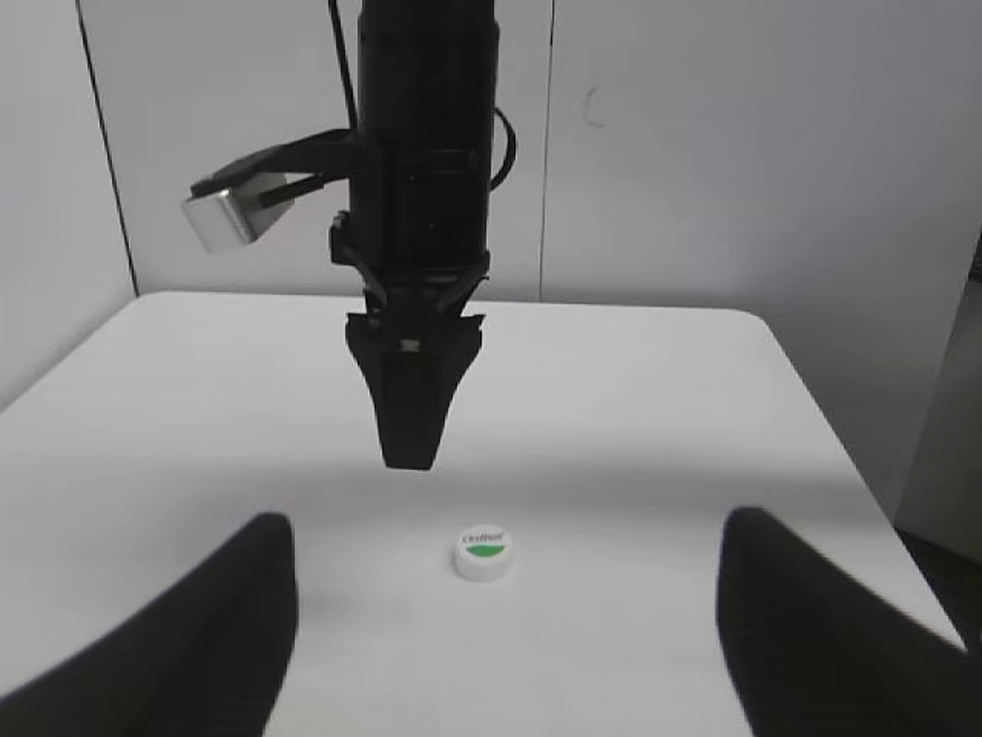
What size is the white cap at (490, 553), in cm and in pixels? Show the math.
Physical size ≈ 3.1 cm
Endpoints: (454, 553), (513, 553)
Apparent size = 513 − 454 = 59 px
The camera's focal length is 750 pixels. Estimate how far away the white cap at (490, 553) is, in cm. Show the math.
Depth = focal length × physical size / apparent size = 750 × 3.1 / 59 = 39.4 cm
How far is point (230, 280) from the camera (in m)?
0.735
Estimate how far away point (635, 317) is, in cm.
69.3
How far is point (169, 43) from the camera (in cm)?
63.8
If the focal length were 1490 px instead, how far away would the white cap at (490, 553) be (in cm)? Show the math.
Depth = focal length × physical size / apparent size = 1490 × 3.1 / 59 = 78.3 cm
